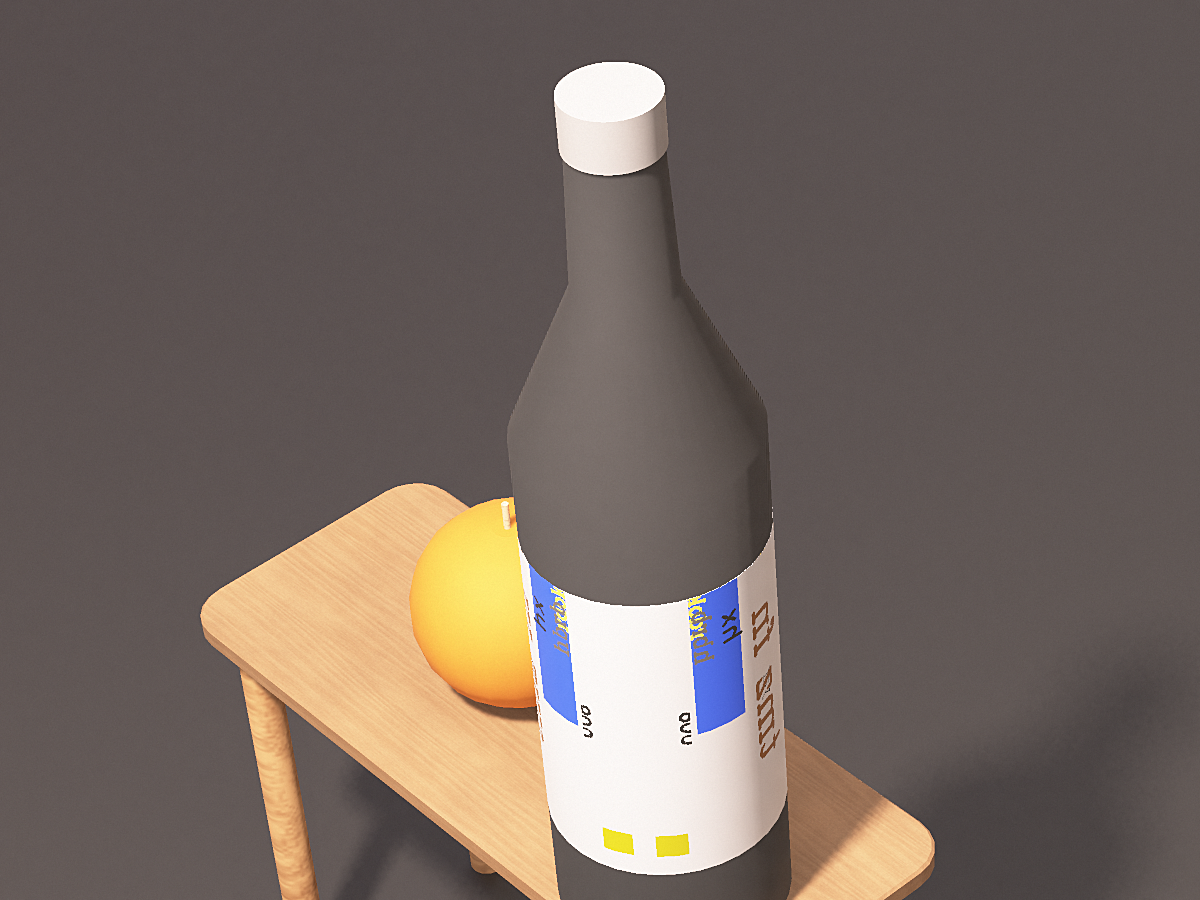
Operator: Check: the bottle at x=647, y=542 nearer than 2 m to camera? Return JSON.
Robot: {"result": true}
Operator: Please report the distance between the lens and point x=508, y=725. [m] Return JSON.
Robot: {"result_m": 1.17}
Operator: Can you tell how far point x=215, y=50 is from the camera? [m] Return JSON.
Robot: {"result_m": 1.87}
